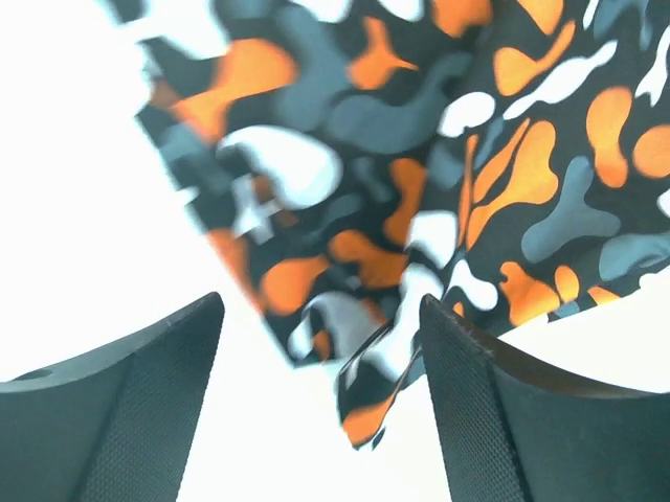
The point at (244, 59): less than 30cm from camera? Reply YES or NO. -> YES
Depth-wise, which is further back, the point at (148, 169) or the point at (523, 224)? -> The point at (523, 224)
Along the viewing direction, how far away is the point at (284, 292) (cm)? -> Around 19cm
